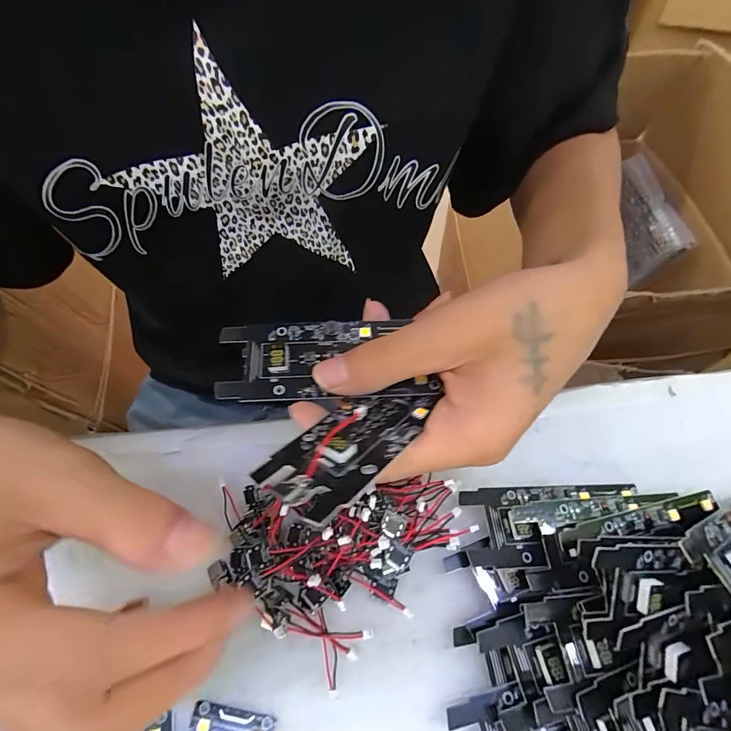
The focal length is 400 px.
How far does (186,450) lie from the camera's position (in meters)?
0.24

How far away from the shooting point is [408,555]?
0.20 meters

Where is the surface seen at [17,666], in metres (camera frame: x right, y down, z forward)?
(-0.101, 0.088, 0.116)

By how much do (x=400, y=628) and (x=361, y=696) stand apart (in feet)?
0.10

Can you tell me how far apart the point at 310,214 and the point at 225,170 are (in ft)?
0.20

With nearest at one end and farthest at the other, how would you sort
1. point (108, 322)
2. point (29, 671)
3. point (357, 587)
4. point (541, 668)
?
point (29, 671) → point (541, 668) → point (357, 587) → point (108, 322)

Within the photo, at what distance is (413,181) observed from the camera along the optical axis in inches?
9.34

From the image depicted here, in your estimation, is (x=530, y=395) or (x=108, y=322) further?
(x=108, y=322)

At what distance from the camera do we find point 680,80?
2.600 feet

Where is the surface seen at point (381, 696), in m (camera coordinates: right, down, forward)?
(0.007, 0.150, 0.180)

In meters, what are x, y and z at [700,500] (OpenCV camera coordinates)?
(0.174, 0.070, 0.207)

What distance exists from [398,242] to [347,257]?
41mm

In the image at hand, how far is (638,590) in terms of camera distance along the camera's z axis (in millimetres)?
159

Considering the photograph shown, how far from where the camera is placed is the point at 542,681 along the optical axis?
167 mm

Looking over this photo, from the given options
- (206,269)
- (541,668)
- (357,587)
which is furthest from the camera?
(206,269)

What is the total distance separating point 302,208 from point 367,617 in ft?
0.84

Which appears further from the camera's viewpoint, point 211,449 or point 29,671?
point 211,449

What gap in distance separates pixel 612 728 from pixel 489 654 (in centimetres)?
4.8

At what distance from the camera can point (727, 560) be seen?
0.532 ft

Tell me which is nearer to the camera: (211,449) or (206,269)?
(211,449)

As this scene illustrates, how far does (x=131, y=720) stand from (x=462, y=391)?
0.15 meters

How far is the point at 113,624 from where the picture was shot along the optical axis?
11.8cm

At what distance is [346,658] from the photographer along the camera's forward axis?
0.607 ft
